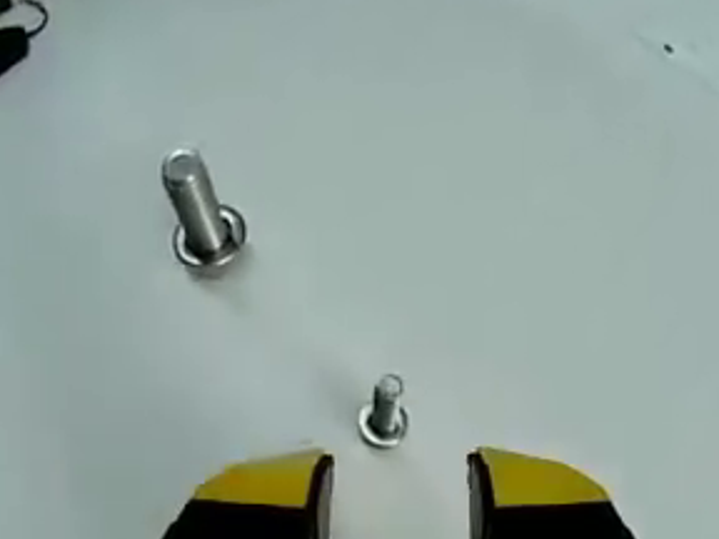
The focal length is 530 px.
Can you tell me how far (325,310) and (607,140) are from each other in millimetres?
209

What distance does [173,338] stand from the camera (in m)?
0.237

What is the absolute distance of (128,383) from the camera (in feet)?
0.736

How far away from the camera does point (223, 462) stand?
20.8 cm

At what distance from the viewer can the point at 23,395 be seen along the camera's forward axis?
0.218 meters

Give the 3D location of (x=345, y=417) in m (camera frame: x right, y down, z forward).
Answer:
(-0.006, 0.063, 0.219)

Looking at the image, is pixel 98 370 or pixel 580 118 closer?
pixel 98 370

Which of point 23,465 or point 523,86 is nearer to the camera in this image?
point 23,465

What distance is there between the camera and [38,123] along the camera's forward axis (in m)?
0.315

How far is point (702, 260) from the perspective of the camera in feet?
0.845

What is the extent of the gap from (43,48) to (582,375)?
462 mm

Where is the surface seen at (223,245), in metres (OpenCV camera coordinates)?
(-0.064, -0.011, 0.244)

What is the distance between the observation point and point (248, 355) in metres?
0.233

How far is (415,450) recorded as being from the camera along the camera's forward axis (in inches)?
8.31

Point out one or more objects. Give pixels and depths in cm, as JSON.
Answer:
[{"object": "larger steel bolt", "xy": [198, 213], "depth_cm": 22.0}, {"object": "white worktop", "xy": [595, 173], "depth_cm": 28.9}, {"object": "small upright brass-toned threaded stud", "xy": [383, 412], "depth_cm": 18.3}]

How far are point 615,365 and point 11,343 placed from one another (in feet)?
0.995

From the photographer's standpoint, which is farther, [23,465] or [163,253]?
[163,253]

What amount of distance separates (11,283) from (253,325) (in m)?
0.147
